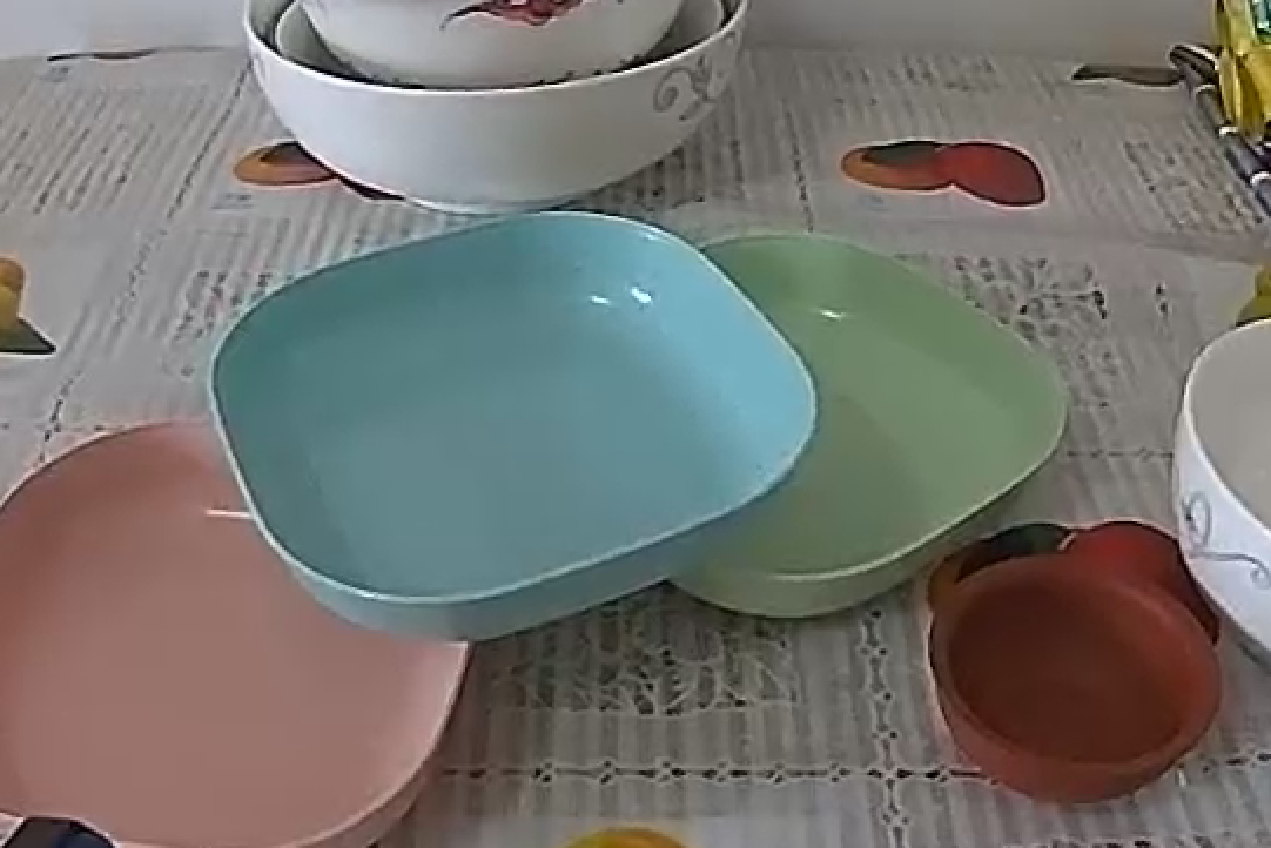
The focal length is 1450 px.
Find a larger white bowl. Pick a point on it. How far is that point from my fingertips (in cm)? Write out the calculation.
Where the fingertips would meet: at (739, 800), depth ~ 13.1 cm
Larger white bowl: at (550, 139), depth ~ 48.9 cm
Ahead = object depth - fingertip depth = 48.9 - 13.1 = 35.8 cm
Right of the fingertips ~ -6.6 cm
Down from the fingertips ~ -13.3 cm
Distance = sqrt(ahead**2 + right**2 + down**2) = sqrt(35.8**2 + (-6.6)**2 + (-13.3)**2) = 38.8 cm
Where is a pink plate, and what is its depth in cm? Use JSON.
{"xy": [120, 658], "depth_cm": 34.6}
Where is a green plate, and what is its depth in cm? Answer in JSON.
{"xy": [943, 405], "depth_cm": 45.0}
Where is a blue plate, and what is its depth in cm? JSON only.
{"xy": [499, 426], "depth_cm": 38.9}
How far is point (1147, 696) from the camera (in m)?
0.344
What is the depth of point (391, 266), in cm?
40.2
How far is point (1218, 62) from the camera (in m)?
0.616
